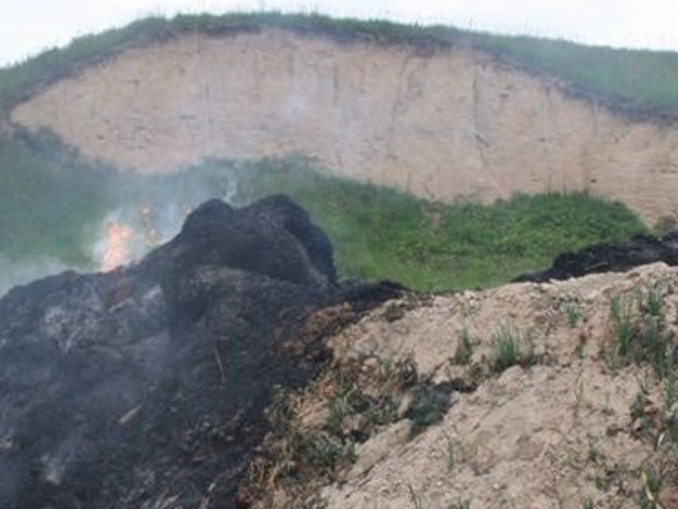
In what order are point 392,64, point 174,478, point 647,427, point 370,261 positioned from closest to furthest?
point 647,427, point 174,478, point 370,261, point 392,64

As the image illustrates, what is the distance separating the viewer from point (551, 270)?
515 inches

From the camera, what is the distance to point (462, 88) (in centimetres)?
2854

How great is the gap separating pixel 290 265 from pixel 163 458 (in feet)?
9.40

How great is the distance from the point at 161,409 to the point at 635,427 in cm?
363

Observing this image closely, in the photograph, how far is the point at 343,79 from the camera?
28.7m

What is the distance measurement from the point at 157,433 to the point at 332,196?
51.5 feet

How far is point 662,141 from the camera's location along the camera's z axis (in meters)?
27.5

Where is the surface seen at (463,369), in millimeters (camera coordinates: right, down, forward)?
(750, 690, 9892)

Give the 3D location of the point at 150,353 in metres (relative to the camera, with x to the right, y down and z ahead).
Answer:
(-1.37, 0.71, 11.96)

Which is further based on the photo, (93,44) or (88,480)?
(93,44)

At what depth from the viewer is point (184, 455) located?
10487mm

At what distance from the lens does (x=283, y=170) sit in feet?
89.3

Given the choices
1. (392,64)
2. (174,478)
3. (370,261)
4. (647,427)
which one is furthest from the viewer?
(392,64)

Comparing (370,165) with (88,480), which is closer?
(88,480)

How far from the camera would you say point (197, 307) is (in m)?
12.1

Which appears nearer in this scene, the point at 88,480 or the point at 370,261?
the point at 88,480

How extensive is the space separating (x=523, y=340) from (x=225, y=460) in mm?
2037

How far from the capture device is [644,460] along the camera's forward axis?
8435 millimetres

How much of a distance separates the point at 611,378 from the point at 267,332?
3102mm

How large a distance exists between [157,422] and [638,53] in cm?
2080

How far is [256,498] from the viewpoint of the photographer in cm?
982

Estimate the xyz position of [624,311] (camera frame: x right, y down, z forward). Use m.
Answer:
(1.62, 0.32, 9.34)
